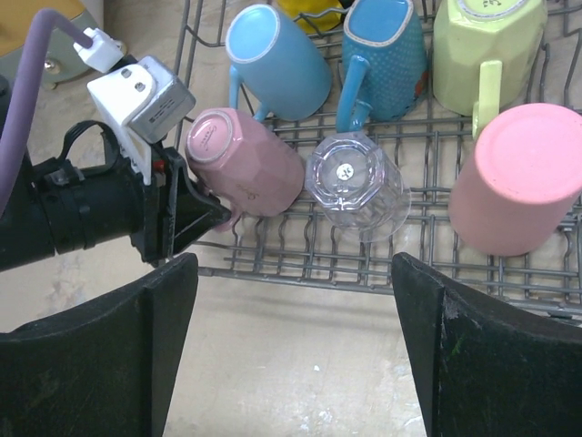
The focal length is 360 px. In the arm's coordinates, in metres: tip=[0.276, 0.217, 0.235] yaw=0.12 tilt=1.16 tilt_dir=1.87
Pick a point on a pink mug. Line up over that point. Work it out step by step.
Pink mug: pixel (237, 157)
Spot straight below the gripper: (374, 285)
Error right in the picture ≈ -0.090 m
Error up in the picture ≈ 0.102 m
Picture right, in the arm's axes = (cos(yaw), sin(yaw)) = (cos(0.12), sin(0.12)) = (0.993, 0.120)
Picture up, in the arm's axes = (-sin(yaw), cos(yaw)) = (-0.120, 0.993)
Move = error right × picture right + error up × picture up = -0.090 × (0.993, 0.120) + 0.102 × (-0.120, 0.993) = (-0.102, 0.090) m
Target = tip + move = (0.276, 0.217) + (-0.102, 0.090) = (0.174, 0.307) m
Length of the move = √((-0.102)² + 0.090²) = 0.136 m
Lined up already (within 0.02 m)? 0.136 ≥ 0.02, so no
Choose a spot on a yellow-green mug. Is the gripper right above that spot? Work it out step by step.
Yellow-green mug: pixel (486, 43)
Spot straight below the gripper: (374, 285)
Error right in the picture ≈ 0.100 m
Error up in the picture ≈ 0.163 m
Picture right, in the arm's axes = (cos(yaw), sin(yaw)) = (cos(0.12), sin(0.12)) = (0.993, 0.120)
Picture up, in the arm's axes = (-sin(yaw), cos(yaw)) = (-0.120, 0.993)
Move = error right × picture right + error up × picture up = 0.100 × (0.993, 0.120) + 0.163 × (-0.120, 0.993) = (0.080, 0.174) m
Target = tip + move = (0.276, 0.217) + (0.080, 0.174) = (0.356, 0.391) m
Length of the move = √(0.080² + 0.174²) = 0.192 m
Lined up (within 0.02 m)? 0.192 ≥ 0.02, so no
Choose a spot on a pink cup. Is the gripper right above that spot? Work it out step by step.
Pink cup: pixel (518, 184)
Spot straight below the gripper: (374, 285)
Error right in the picture ≈ 0.100 m
Error up in the picture ≈ 0.047 m
Picture right, in the arm's axes = (cos(yaw), sin(yaw)) = (cos(0.12), sin(0.12)) = (0.993, 0.120)
Picture up, in the arm's axes = (-sin(yaw), cos(yaw)) = (-0.120, 0.993)
Move = error right × picture right + error up × picture up = 0.100 × (0.993, 0.120) + 0.047 × (-0.120, 0.993) = (0.094, 0.059) m
Target = tip + move = (0.276, 0.217) + (0.094, 0.059) = (0.370, 0.276) m
Length of the move = √(0.094² + 0.059²) = 0.111 m
Lined up (within 0.02 m)? 0.111 ≥ 0.02, so no
